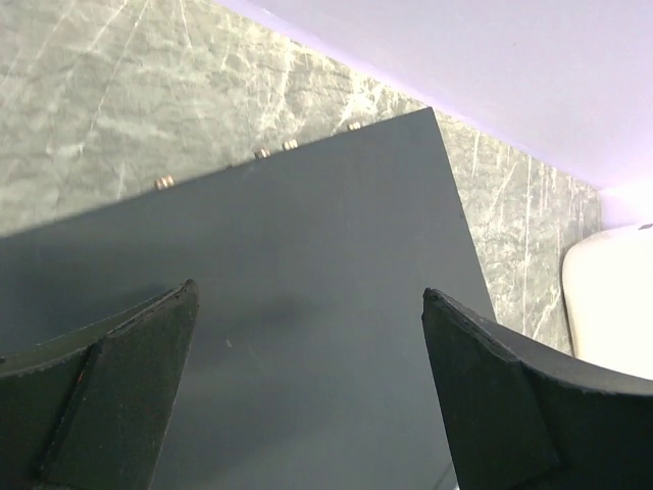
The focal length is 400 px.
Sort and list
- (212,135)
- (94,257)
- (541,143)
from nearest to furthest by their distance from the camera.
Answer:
(94,257)
(212,135)
(541,143)

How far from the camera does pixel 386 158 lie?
0.299 meters

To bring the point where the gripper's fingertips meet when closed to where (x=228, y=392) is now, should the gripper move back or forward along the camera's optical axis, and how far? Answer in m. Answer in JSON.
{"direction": "forward", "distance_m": 0.053}

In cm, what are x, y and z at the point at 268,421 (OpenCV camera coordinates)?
(-3.0, 9.4, 21.5)

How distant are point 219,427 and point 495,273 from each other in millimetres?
388

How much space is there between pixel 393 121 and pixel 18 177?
0.792ft

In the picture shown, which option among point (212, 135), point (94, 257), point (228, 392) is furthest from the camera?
point (212, 135)

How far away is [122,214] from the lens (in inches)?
7.05

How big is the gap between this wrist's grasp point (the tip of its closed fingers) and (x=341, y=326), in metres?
0.111

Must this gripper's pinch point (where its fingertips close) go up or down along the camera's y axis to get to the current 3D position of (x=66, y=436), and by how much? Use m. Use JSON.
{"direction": "down", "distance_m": 0.018}

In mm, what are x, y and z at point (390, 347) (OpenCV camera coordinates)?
(46, 71, 283)

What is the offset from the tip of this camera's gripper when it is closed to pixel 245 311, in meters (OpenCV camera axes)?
(-0.036, 0.016, 0.063)

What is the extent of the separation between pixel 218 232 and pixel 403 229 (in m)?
0.151

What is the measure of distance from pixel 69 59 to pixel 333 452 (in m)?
0.265

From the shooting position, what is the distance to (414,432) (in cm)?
29.1

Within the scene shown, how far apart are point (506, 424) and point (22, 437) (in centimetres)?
8.8

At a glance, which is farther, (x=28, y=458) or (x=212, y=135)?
(x=212, y=135)

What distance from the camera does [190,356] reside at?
7.54 inches

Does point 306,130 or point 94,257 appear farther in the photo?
point 306,130

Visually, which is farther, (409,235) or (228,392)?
(409,235)

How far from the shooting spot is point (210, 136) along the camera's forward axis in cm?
25.6

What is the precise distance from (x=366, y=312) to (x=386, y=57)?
231 mm

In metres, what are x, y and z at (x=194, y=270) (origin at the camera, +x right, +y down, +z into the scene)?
(-0.065, 0.011, 0.197)

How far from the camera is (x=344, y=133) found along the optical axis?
27.4cm

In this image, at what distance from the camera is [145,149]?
22.9cm

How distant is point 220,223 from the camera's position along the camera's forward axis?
209mm

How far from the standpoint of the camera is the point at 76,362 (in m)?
0.078
